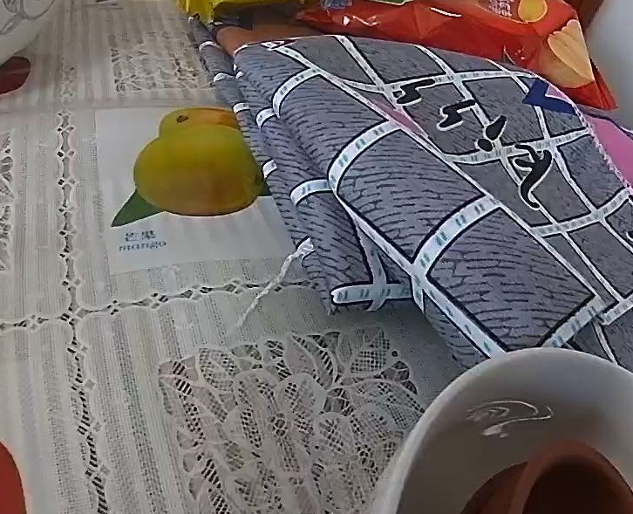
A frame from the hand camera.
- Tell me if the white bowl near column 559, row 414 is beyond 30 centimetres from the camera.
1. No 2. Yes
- 1
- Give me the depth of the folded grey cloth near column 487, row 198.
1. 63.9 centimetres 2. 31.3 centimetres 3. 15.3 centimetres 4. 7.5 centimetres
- 3
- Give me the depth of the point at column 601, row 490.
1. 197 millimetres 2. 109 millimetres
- 2
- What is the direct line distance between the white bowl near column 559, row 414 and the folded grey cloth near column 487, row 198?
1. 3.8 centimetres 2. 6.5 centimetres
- 2
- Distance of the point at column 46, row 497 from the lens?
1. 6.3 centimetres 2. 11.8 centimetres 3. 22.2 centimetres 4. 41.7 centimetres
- 2
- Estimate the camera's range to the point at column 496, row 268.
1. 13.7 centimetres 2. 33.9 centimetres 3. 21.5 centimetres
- 1
